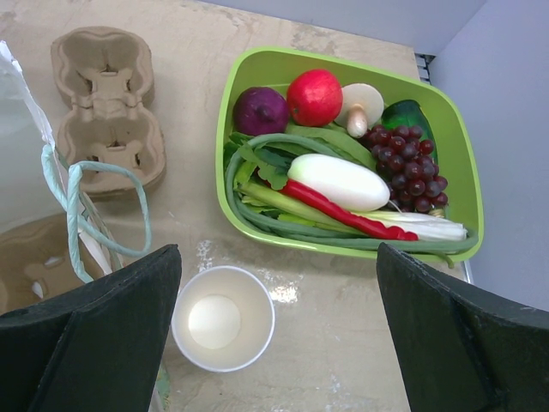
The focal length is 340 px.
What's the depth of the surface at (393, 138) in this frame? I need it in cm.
About 44.1cm.
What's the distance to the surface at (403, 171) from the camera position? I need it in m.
About 0.422m.
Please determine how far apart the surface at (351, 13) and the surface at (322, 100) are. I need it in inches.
About 10.0in.
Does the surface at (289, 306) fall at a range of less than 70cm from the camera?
Yes.
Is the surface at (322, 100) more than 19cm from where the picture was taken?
Yes.
